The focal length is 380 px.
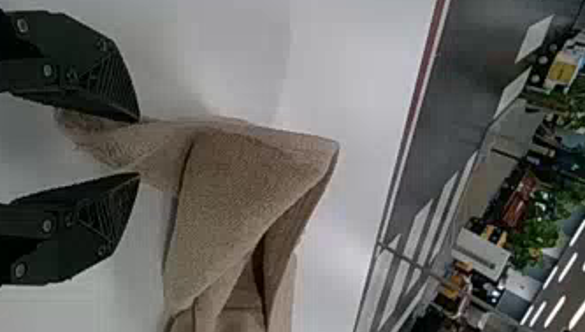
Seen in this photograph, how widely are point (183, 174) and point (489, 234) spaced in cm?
856.4

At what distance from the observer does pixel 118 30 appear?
0.189 m

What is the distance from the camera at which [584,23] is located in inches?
358.62

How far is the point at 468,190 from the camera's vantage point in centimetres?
688.6

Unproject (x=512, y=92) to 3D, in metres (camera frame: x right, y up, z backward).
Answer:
(3.729, 1.267, -6.632)

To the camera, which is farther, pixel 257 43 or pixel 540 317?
pixel 540 317

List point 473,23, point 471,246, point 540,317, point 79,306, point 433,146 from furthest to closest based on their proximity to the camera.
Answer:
point 540,317 → point 471,246 → point 433,146 → point 473,23 → point 79,306

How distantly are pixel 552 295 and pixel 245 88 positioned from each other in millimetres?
11485

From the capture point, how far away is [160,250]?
28.5 cm

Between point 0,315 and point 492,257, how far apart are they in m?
8.164

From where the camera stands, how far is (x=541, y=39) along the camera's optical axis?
6.826 m

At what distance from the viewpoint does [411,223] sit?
469.7cm

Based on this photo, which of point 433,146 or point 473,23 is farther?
point 433,146

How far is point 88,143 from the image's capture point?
195 millimetres

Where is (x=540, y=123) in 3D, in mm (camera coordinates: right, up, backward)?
(5530, 957, -8780)

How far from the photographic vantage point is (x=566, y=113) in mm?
7529

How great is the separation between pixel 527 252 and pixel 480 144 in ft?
15.552

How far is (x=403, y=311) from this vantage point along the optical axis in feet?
22.395

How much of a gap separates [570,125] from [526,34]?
3.171m

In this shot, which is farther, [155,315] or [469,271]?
[469,271]

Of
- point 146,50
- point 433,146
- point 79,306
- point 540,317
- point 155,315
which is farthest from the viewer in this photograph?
point 540,317

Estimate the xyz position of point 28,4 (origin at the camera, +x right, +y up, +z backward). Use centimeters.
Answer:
(-11.4, 7.0, -15.3)

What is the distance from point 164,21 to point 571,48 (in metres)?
9.409
